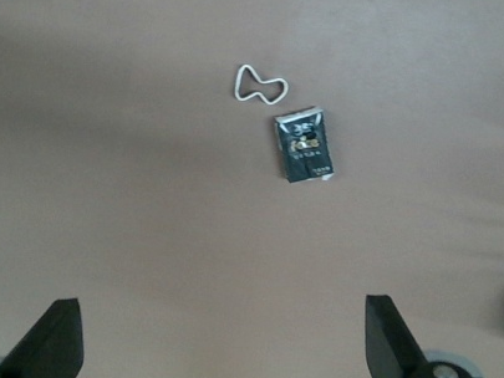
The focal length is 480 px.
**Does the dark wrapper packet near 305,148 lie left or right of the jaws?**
right

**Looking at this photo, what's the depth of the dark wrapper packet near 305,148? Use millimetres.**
524

